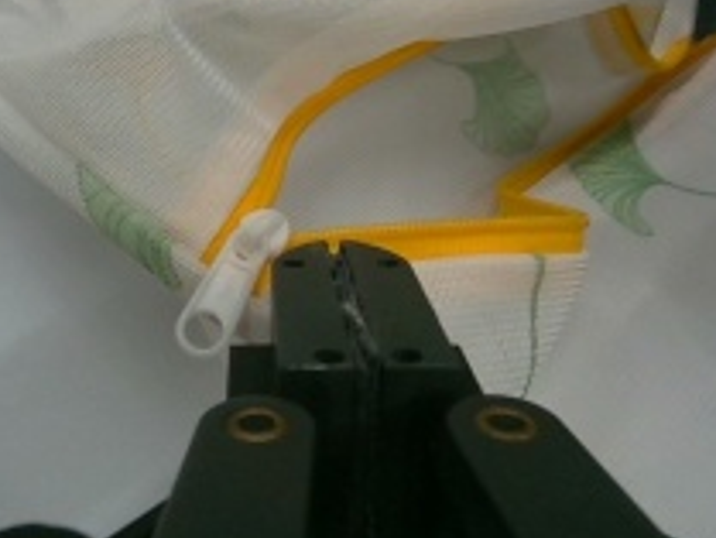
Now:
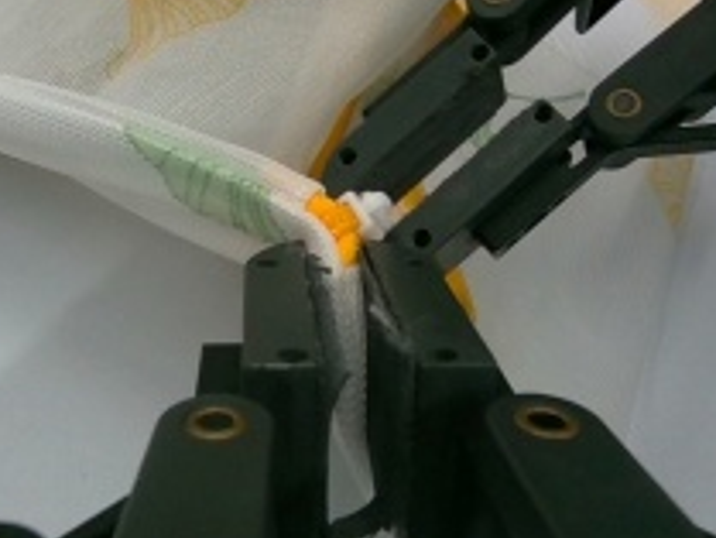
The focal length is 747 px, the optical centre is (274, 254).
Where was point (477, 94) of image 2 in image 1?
moved
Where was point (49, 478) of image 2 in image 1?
hidden
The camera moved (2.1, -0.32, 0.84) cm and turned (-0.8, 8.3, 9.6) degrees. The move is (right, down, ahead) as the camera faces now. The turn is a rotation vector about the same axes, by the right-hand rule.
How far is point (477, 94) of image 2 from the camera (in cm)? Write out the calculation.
Match in image 1: it moved, so can't triangulate
Estimated depth ≈ 13.0 cm
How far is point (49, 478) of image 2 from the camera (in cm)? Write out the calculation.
Match in image 1: hidden, so can't triangulate
Estimated depth ≈ 13.5 cm
